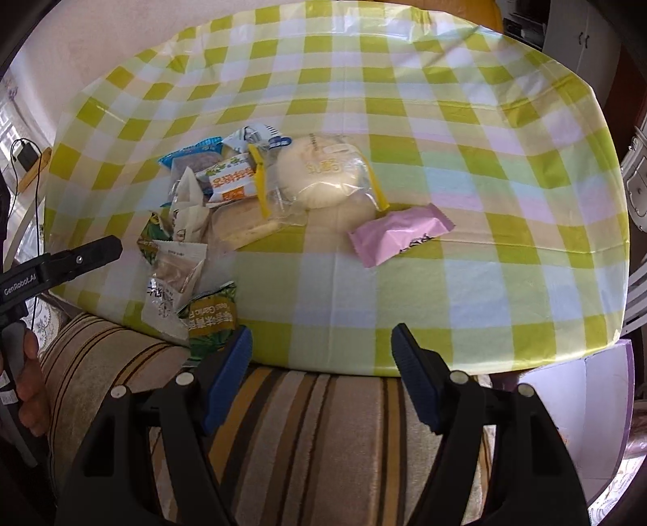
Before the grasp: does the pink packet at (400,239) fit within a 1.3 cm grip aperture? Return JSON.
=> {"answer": false}
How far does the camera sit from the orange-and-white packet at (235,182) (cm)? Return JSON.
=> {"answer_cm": 19.4}
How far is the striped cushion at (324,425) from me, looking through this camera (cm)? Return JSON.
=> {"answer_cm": 11.3}
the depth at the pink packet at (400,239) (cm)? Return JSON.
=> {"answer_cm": 17.6}
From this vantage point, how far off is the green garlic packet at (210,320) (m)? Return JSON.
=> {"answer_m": 0.155}
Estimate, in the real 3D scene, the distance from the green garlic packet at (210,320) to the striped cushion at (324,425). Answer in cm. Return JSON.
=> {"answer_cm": 10.0}
